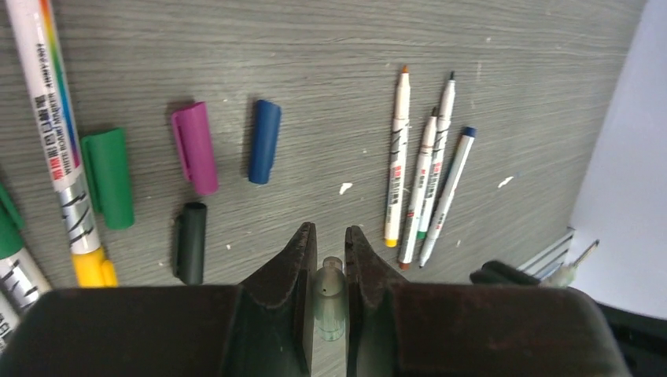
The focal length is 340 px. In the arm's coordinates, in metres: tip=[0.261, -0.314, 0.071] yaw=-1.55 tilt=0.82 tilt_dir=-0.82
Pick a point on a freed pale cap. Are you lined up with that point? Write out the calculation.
Freed pale cap: at (330, 298)
Where the gripper would land if it went straight down: (267, 195)
Offset right in the image ≈ -0.026 m (measured in the arm's xy plane; from this camera angle, the point appears right of the landing spot)
Offset up in the image ≈ -0.001 m
Image right, in the arm's axes = (cos(yaw), sin(yaw)) = (cos(-1.55), sin(-1.55)) = (0.021, -1.000)
Image up, in the arm's axes = (-sin(yaw), cos(yaw)) = (1.000, 0.021)
Move = offset right · image right + offset up · image up = -0.026 · (0.021, -1.000) + (-0.001) · (1.000, 0.021) = (-0.002, 0.026) m
Goal = tip + move = (0.261, -0.314) + (-0.002, 0.026) = (0.259, -0.288) m
Distance to move = √((-0.002)² + 0.026²) = 0.026 m
Lined up (within 0.02 m)? 0.026 ≥ 0.02, so no
